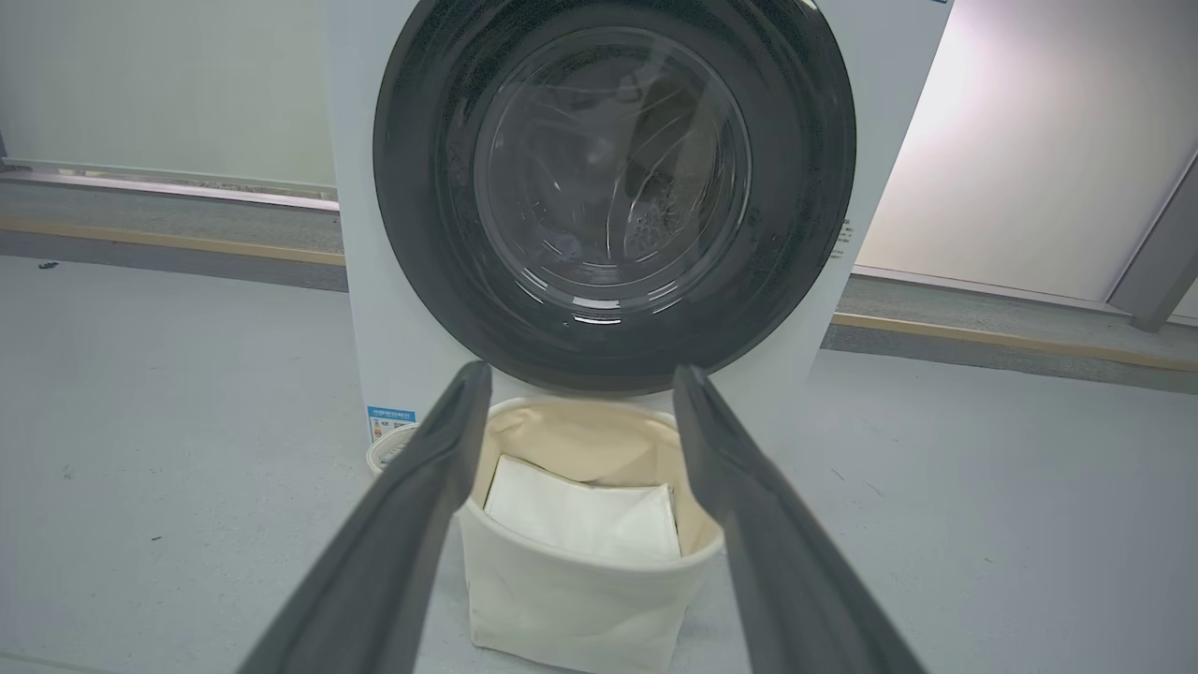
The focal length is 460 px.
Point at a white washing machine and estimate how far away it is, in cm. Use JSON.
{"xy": [613, 155], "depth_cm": 50.5}
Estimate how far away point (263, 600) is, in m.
0.54
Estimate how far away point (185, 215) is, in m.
1.34
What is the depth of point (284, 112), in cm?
130.3
